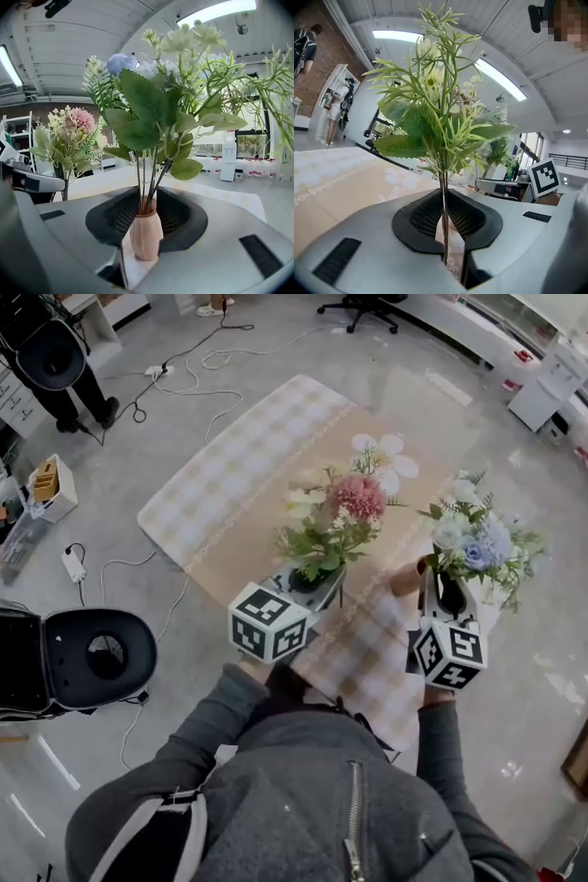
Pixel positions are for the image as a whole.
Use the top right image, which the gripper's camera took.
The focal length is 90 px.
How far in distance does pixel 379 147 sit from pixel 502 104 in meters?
3.034

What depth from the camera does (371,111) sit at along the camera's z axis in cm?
231.6

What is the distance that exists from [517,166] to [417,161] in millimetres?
3957

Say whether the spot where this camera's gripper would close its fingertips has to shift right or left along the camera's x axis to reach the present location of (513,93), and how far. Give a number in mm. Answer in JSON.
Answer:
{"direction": "right", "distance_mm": 1383}

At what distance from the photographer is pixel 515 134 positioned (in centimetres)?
299.1

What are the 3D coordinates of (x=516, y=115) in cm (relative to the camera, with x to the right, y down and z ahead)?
(240.5, -99.5, 212.6)

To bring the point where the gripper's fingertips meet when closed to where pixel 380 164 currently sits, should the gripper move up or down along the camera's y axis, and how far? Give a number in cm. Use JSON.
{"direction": "down", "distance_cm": 3.6}

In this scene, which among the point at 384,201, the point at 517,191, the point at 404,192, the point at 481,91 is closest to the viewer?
the point at 517,191

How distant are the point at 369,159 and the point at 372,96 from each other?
3217 millimetres

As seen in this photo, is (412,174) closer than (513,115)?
Yes

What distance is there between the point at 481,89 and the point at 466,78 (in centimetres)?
50.3

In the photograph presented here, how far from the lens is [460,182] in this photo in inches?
98.09

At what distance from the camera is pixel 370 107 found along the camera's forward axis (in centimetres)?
226.7

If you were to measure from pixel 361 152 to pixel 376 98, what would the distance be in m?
3.111

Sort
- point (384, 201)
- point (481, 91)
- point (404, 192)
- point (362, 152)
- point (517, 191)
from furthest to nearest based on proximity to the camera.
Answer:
point (481, 91)
point (362, 152)
point (404, 192)
point (384, 201)
point (517, 191)

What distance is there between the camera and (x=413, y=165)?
2.295 metres

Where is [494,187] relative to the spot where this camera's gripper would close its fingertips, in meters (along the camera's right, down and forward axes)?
(0.114, 0.040, 0.060)

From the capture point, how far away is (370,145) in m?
1.897

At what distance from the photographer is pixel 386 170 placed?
0.368 m

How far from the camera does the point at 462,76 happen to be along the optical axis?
5.985 feet

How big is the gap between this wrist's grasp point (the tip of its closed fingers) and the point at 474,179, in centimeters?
266.9

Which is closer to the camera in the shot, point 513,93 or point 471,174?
point 513,93

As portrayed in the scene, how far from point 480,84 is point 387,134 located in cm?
312.4

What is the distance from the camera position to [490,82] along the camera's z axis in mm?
1617

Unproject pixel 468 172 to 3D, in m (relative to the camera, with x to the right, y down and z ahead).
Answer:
(0.831, 0.750, 2.468)

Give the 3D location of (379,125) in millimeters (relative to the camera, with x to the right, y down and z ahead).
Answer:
(-2101, -752, 2553)

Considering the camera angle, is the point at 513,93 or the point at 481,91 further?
the point at 481,91
